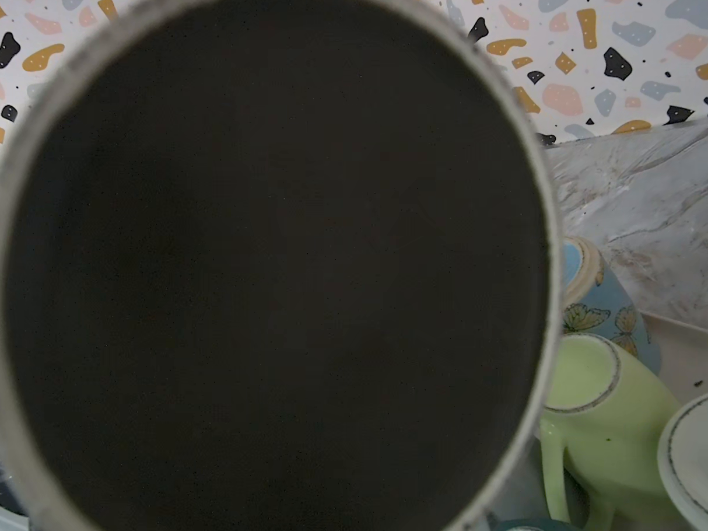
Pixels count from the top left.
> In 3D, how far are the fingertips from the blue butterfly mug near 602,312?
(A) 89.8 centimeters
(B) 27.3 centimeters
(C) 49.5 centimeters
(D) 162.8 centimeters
(B)
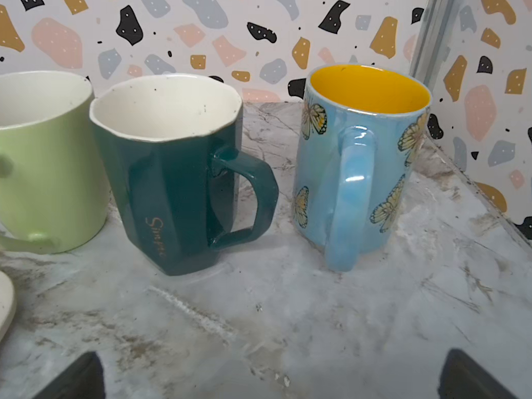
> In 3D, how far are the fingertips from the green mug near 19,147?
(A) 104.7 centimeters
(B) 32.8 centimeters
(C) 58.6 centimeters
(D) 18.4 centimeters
(D)
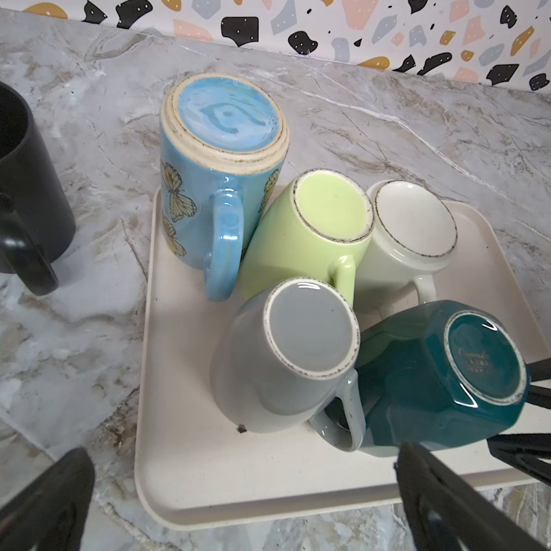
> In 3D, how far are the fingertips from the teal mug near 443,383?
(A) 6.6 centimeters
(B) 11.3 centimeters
(B)
